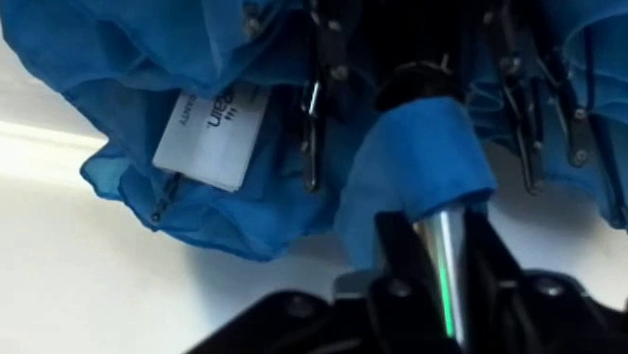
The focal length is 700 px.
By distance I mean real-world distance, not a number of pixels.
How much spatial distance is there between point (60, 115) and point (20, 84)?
26mm

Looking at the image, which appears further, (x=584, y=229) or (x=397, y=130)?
(x=584, y=229)

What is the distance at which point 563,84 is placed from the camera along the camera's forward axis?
0.572ft

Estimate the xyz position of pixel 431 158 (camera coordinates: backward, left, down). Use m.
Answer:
(-0.153, -0.026, -0.004)

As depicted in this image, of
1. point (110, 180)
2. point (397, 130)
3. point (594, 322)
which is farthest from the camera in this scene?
point (110, 180)

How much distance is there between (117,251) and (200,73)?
0.372 ft

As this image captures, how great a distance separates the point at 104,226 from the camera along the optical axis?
0.857 ft

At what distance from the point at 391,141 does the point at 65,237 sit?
151mm

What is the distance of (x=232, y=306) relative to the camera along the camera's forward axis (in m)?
0.24

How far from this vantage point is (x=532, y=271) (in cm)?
13.5

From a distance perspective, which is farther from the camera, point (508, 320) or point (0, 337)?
point (0, 337)

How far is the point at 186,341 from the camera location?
23.5 centimetres

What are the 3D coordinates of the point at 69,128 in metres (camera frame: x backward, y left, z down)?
(-0.285, 0.100, -0.020)

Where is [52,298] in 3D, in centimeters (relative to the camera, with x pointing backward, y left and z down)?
(-24.2, 9.2, 4.3)

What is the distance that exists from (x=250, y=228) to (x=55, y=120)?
0.416 feet

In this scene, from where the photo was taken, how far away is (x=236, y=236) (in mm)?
214

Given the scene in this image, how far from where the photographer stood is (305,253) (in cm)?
25.6

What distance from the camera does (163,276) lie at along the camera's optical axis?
0.818ft

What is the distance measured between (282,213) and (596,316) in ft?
0.34

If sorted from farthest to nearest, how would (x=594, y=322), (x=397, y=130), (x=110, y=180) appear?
(x=110, y=180)
(x=397, y=130)
(x=594, y=322)

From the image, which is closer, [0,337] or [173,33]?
[173,33]

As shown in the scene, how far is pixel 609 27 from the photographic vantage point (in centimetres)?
17.5

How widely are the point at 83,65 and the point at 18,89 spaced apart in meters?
0.13
